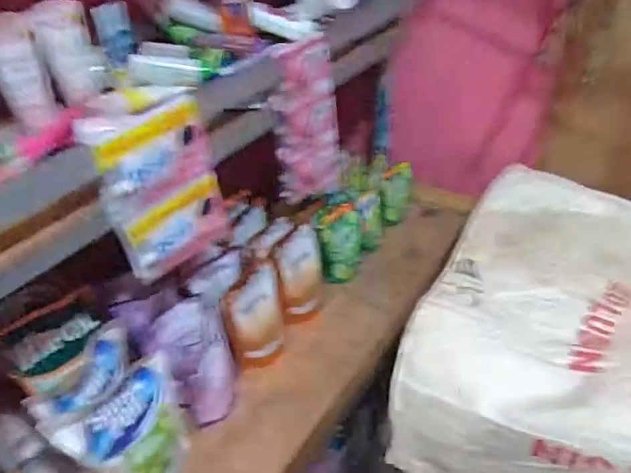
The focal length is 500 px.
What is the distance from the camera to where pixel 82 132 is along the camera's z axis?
2.024 feet

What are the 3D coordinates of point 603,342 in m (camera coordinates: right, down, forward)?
(0.384, 0.141, 0.671)

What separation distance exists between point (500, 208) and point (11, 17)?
74.1cm

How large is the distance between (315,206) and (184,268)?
0.280 m

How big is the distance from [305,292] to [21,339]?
1.436ft

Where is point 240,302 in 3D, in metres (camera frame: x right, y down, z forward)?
(-0.114, 0.102, 0.772)

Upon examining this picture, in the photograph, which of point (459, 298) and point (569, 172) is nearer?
point (459, 298)

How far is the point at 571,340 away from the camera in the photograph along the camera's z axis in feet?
2.220

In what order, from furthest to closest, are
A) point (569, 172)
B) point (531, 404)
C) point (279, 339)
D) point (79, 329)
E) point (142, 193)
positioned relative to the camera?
point (569, 172), point (279, 339), point (79, 329), point (531, 404), point (142, 193)

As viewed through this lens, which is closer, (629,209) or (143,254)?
(143,254)

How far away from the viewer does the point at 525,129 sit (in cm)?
102.6

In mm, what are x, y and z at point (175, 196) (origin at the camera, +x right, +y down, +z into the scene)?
(-166, -47, 598)

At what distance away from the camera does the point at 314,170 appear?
0.817 metres

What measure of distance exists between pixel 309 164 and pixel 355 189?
284mm

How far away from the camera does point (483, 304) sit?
2.411ft

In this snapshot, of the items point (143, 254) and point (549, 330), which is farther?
point (549, 330)

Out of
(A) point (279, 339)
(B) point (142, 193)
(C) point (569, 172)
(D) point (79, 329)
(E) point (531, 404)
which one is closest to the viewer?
(B) point (142, 193)

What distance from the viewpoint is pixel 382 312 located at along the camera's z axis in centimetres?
90.6

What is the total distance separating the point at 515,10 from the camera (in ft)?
3.021

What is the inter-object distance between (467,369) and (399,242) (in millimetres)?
399

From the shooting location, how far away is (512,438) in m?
0.627

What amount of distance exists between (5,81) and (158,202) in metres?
0.247

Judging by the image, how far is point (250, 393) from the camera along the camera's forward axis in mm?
835
